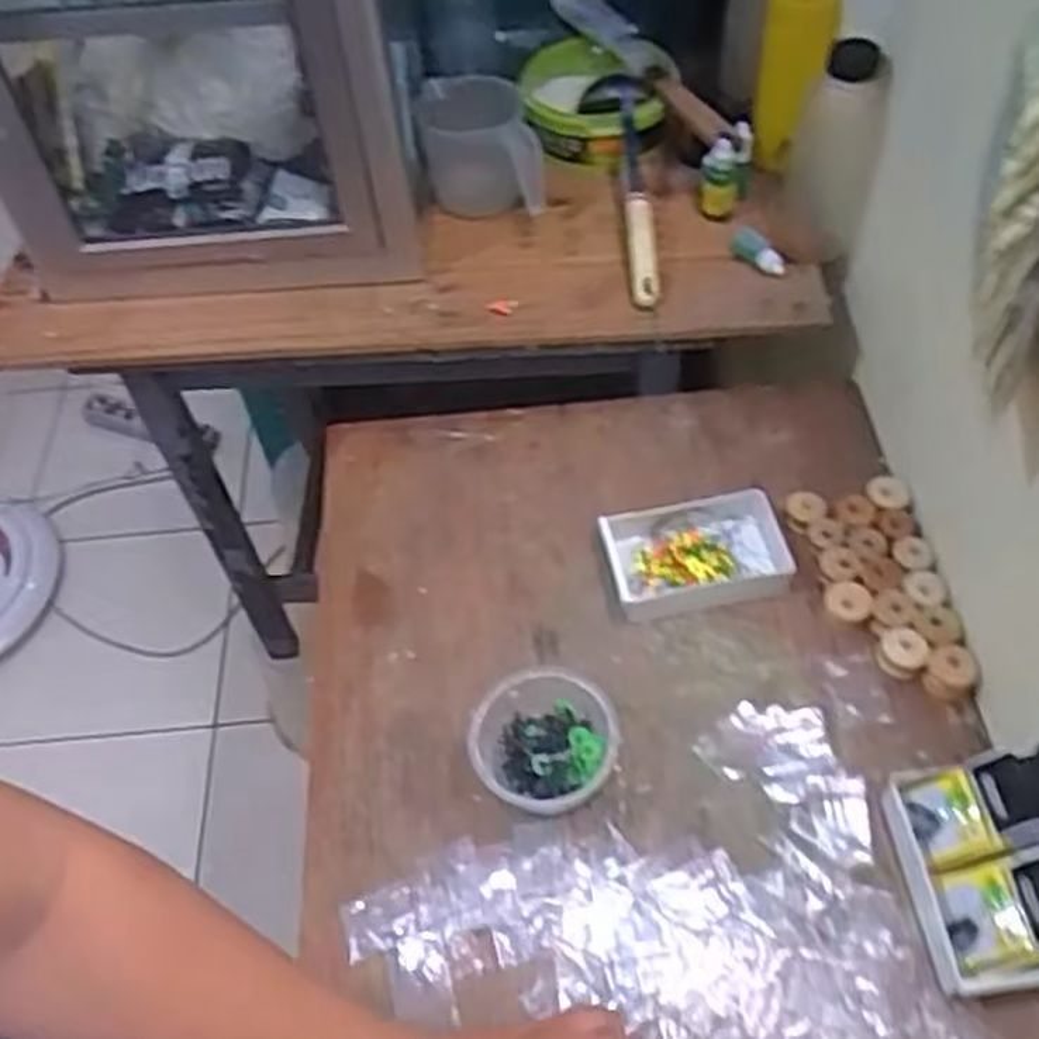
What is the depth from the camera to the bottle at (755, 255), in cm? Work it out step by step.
Edges: (732, 236), (786, 269)
True size across the line of sight ≈ 5.8 cm
Size in the image = √((786 − 732)² + (269 − 236)²) = 63 px
Focal length ≈ 1030 px
Depth = focal length × true size ÷ size in the image = 1030 × 5.8 ÷ 63 = 94.8 cm
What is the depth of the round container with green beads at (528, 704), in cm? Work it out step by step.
Edges: (466, 741), (620, 741)
True size across the line of sight ≈ 11.0 cm
Size in the image = 620 − 466 = 154 px
Depth = focal length × true size ÷ size in the image = 1030 × 11.0 ÷ 154 = 73.6 cm
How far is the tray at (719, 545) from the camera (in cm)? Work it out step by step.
Edges: (609, 572), (785, 537)
True size across the line of sight ≈ 14.6 cm
Size in the image = √((785 − 609)² + (572 − 537)²) = 179 px
Depth = focal length × true size ÷ size in the image = 1030 × 14.6 ÷ 179 = 84.0 cm
